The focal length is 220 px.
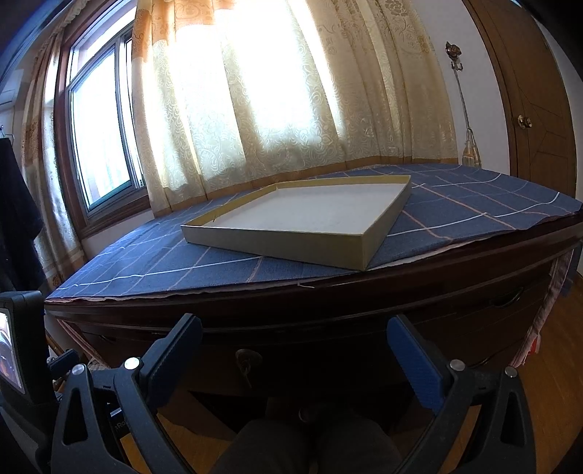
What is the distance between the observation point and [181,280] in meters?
0.224

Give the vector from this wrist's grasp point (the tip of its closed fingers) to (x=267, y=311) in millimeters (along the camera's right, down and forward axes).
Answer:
(-25, 18, 66)

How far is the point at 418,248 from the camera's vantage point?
17.7 cm

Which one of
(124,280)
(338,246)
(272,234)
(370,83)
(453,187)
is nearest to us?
(338,246)

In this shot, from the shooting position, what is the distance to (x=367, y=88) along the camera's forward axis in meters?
0.523

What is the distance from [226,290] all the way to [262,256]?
0.061 metres

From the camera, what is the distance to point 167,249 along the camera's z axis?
1.129 feet

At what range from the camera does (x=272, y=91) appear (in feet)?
1.831

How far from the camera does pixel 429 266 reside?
0.161 meters

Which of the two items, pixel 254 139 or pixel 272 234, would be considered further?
pixel 254 139

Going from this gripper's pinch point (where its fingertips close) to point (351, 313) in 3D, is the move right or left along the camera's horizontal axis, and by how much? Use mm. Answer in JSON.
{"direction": "right", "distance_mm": 51}

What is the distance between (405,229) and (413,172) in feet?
1.300

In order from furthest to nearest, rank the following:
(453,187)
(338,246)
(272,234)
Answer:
(453,187), (272,234), (338,246)

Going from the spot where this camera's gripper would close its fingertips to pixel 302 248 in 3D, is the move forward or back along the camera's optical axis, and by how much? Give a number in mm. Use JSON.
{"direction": "forward", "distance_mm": 66}

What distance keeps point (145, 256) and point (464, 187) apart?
1.957ft

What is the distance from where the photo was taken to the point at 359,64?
1.579 feet

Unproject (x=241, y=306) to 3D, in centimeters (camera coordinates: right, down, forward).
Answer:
(-4.7, 4.9, 19.2)

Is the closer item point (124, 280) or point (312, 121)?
point (124, 280)

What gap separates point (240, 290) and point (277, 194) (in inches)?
12.74

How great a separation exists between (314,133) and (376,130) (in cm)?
19.8

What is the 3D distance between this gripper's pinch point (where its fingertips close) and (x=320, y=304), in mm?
62

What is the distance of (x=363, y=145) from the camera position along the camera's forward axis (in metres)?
0.623

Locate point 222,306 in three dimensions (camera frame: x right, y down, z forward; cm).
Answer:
(-6.6, 5.0, 19.3)

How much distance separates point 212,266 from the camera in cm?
24.2

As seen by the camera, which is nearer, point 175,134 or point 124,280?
point 124,280

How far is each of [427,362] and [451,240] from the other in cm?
15.3

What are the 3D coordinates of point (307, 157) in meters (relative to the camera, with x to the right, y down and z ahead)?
(0.041, -0.295, 0.664)
